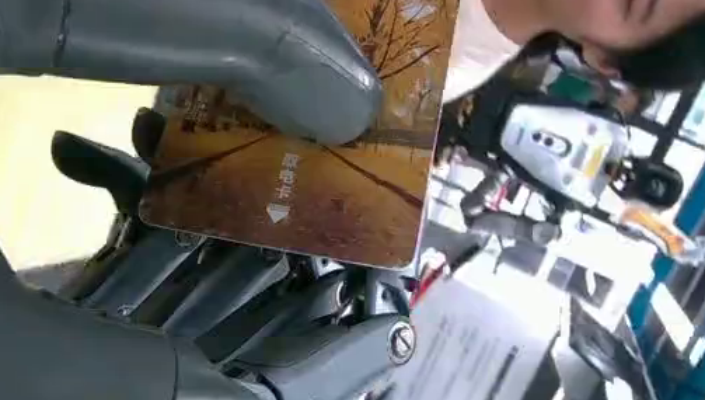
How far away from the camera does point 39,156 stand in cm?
53.6

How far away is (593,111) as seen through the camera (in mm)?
1947

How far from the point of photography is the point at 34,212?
55.5cm

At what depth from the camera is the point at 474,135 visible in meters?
2.117

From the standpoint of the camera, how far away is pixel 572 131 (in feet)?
6.407

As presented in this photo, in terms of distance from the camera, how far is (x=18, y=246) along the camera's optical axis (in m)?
0.555

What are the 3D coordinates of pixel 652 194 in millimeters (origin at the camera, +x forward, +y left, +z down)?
(2013, -1010, -19)

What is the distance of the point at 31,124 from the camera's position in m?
0.513

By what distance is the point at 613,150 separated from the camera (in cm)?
195.3

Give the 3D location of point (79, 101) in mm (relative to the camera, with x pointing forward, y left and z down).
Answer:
(551, 246, -88)

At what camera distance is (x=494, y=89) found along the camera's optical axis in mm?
2058
